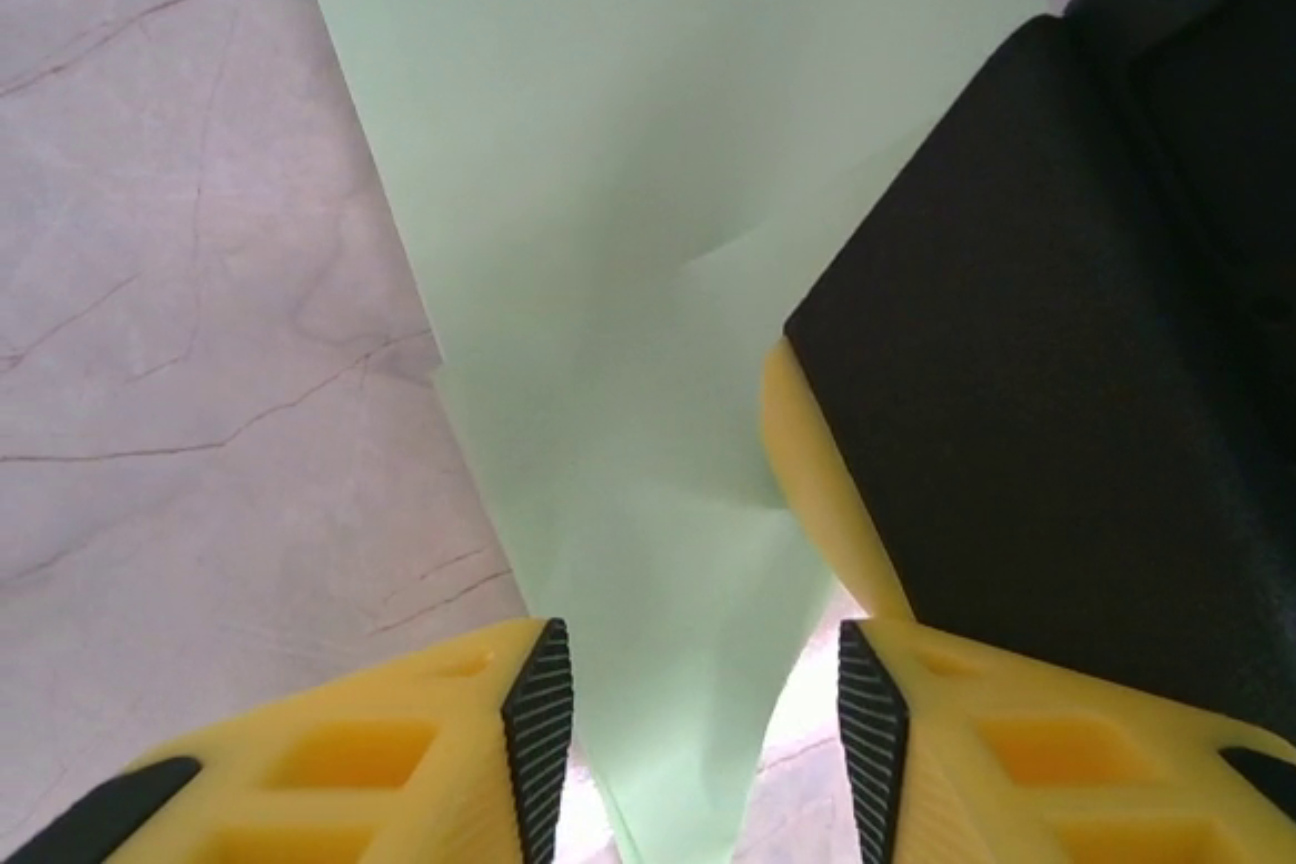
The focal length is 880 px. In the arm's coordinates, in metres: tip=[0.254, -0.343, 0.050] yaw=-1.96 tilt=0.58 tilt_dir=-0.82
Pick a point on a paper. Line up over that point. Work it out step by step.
Paper: at (650, 41)
Going straight down, the gripper lands at: (643, 596)
Error right in the picture: about 0.000 m
Error up in the picture: about 0.080 m
Picture right, in the arm's axes = (cos(yaw), sin(yaw)) = (cos(-1.96), sin(-1.96)) = (-0.379, -0.925)
Picture up, in the arm's axes = (-sin(yaw), cos(yaw)) = (0.925, -0.379)
Move = error right * picture right + error up * picture up = 0.000 * (-0.379, -0.925) + 0.080 * (0.925, -0.379) = (0.074, -0.030) m
Target = tip + move = (0.254, -0.343) + (0.074, -0.030) = (0.328, -0.373) m
Length of the move = sqrt(0.074^2 + (-0.030)^2) = 0.080 m
Lined up already (within 0.02 m)? 0.080 >= 0.02, so no
